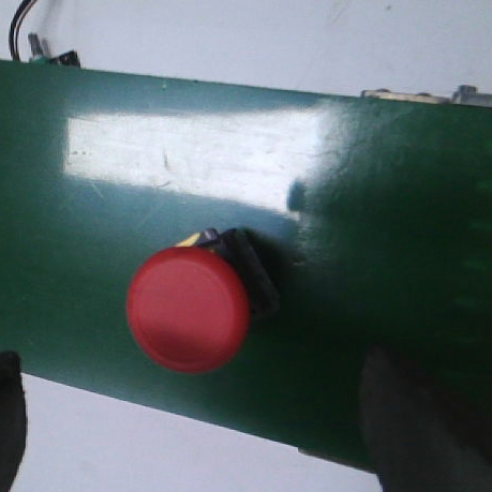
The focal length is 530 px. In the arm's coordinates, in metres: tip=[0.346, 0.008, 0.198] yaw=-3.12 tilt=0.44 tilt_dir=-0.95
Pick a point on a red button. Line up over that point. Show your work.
Red button: pixel (188, 302)
Where the gripper would land: (240, 350)
Offset right in the picture ≈ -0.016 m
Offset up in the picture ≈ 0.014 m
Picture right, in the arm's axes = (cos(yaw), sin(yaw)) = (cos(-3.12), sin(-3.12)) = (-1.000, -0.022)
Picture up, in the arm's axes = (-sin(yaw), cos(yaw)) = (0.022, -1.000)
Move = offset right × picture right + offset up × picture up = -0.016 × (-1.000, -0.022) + 0.014 × (0.022, -1.000) = (0.016, -0.014) m
New position = tip + move = (0.346, 0.008) + (0.016, -0.014) = (0.362, -0.006) m
Length of the move = √(0.016² + (-0.014)²) = 0.021 m
Lined up to begin with (within 0.02 m)? 0.021 ≥ 0.02, so no
